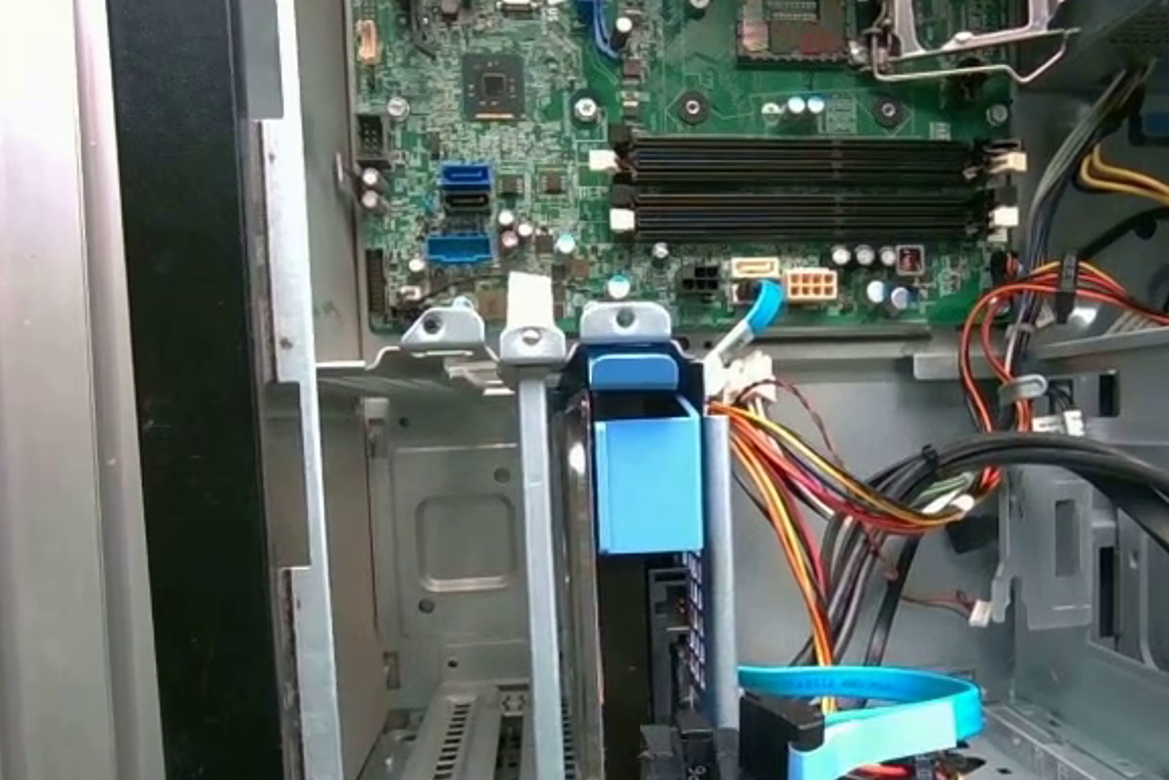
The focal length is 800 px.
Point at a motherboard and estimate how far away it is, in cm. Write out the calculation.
Position in the image: (677, 140)
Endpoints: (355, 151), (1011, 151)
Size in pixels = 1011 - 355 = 656 px
Real size ~ 24.1 cm
Distance = focal length * real size / size in pixels = 800 * 24.1 / 656 = 29.4 cm
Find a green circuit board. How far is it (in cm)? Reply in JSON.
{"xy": [426, 51], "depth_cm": 28.2}
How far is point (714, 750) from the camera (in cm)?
15.3
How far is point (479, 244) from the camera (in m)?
0.288
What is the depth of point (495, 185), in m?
0.290
